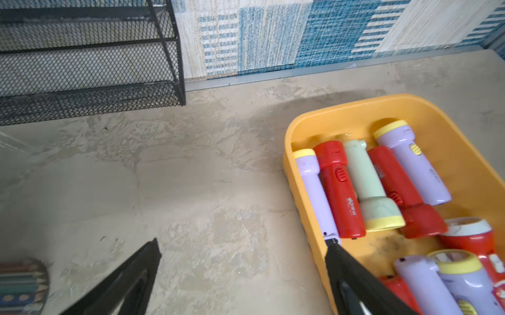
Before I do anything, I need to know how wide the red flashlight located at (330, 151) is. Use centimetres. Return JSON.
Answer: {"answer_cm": 3.4}
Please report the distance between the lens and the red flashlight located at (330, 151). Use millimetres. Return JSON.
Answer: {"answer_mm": 250}
